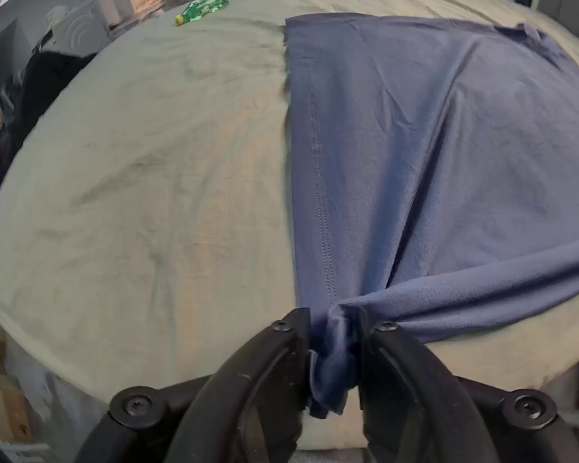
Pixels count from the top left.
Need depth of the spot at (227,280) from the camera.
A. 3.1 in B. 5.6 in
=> B
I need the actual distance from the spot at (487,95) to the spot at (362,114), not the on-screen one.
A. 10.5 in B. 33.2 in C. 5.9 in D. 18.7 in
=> C
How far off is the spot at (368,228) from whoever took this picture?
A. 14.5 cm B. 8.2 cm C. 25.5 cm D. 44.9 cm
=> A
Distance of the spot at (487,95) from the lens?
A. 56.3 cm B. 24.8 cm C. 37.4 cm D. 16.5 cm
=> D
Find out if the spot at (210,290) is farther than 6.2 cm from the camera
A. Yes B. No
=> A
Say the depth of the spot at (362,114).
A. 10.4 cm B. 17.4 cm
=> B
